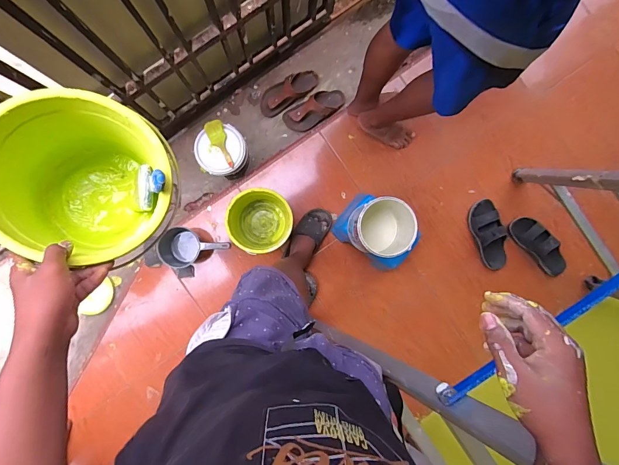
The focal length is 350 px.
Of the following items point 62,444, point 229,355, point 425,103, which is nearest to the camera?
point 62,444

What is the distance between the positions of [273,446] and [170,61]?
1.11m

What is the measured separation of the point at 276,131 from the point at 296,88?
19.7 cm

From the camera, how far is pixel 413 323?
5.082 feet

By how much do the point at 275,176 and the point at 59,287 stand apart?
3.669 feet

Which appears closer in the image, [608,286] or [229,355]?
[229,355]

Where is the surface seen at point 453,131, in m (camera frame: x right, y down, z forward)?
(0.655, -0.460, 1.628)

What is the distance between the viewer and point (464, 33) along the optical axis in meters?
0.66

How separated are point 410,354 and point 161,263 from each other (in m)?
1.13

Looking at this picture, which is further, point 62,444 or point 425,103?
point 425,103

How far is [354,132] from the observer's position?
4.926 feet

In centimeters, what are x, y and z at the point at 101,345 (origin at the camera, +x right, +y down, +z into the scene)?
(-86.0, 46.7, 143.6)

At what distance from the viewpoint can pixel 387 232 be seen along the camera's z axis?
1325 millimetres

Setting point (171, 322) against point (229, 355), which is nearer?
point (229, 355)

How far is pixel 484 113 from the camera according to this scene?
1.58 metres

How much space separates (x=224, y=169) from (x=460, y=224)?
3.285ft

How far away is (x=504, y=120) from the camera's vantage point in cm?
156.1

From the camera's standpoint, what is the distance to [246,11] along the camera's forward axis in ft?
3.63

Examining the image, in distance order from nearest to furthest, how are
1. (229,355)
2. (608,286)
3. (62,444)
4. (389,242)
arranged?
(62,444)
(229,355)
(608,286)
(389,242)

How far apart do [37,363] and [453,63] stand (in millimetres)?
902

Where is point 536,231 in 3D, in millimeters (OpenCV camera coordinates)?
(960, -4, 1517)

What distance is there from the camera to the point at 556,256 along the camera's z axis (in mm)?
1498

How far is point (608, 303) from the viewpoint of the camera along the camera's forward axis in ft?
4.55
